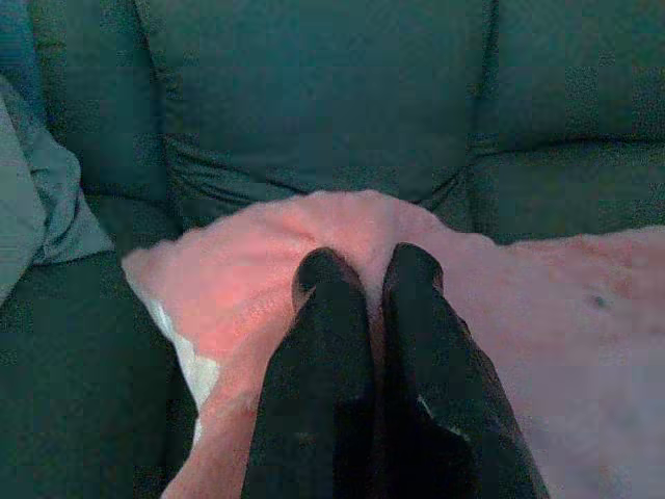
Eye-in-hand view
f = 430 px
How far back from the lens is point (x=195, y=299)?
Roughly 0.144 metres.
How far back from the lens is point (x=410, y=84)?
Roughly 0.568 metres.
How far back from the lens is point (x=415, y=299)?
Roughly 0.074 metres.
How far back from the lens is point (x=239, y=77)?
Roughly 0.511 metres.
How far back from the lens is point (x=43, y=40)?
Roughly 0.524 metres.
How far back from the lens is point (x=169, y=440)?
Roughly 0.419 metres.
